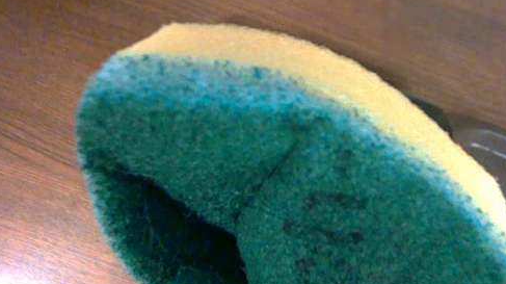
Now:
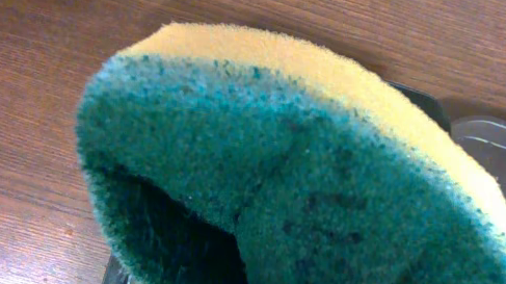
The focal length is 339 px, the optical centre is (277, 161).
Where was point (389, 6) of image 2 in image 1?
[399, 34]
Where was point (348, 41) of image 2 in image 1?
[365, 60]
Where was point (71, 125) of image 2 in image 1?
hidden
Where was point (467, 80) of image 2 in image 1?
[462, 98]
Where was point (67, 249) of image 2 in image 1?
hidden
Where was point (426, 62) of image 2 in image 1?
[429, 82]
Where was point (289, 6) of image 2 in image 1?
[317, 29]
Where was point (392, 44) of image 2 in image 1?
[401, 65]
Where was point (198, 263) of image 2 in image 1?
on the gripper
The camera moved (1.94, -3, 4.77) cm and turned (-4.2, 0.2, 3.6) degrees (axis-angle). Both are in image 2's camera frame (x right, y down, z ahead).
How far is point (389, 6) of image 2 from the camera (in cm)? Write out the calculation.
Same point in image 1: (399, 34)
Lens distortion: small
Corrected for the turn = (399, 34) rotated by (4.2, -0.2, -3.6) degrees = (392, -3)
Shift in y = -3 - 6 = -9 px, too small to triangulate
Depth by eye ≈ 27.0 cm
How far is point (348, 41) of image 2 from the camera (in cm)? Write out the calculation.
Same point in image 1: (365, 60)
Lens distortion: small
Corrected for the turn = (365, 60) rotated by (4.2, -0.2, -3.6) degrees = (359, 27)
Shift in y = 27 - 41 = -14 px
Pixels from centre = 27 - 161 = -134 px
Depth = (focal length * move down - pixels from centre * move ahead) / shift = (339 * (-3) - (-134) * 4.77) / (-14) = (-1017 - (-639.18)) / (-14) = -377.82 / (-14) = 27.0 cm
